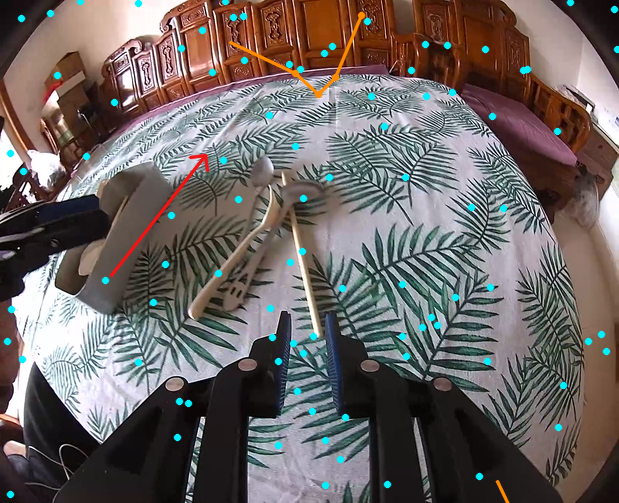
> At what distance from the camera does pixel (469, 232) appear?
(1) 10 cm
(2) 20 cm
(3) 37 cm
(2) 20 cm
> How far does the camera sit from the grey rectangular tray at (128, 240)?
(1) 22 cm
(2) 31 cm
(1) 22 cm
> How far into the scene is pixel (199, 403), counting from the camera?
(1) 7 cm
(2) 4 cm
(1) 7 cm
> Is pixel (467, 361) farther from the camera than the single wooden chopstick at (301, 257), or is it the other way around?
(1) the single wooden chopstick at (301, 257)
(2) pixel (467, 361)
(1) the single wooden chopstick at (301, 257)
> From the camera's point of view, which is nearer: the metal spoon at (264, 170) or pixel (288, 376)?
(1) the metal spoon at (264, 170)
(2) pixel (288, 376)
(2) pixel (288, 376)
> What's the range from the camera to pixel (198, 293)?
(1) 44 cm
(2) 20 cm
(2) 20 cm
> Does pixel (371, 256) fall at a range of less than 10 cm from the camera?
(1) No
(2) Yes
(1) No
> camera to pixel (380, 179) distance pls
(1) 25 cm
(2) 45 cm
(1) 25 cm
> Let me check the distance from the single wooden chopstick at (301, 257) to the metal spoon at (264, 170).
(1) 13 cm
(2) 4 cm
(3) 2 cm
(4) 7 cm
(1) 13 cm
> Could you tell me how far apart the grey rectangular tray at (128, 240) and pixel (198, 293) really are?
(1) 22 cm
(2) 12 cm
(2) 12 cm
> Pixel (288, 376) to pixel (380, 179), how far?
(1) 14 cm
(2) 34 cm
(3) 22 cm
(3) 22 cm
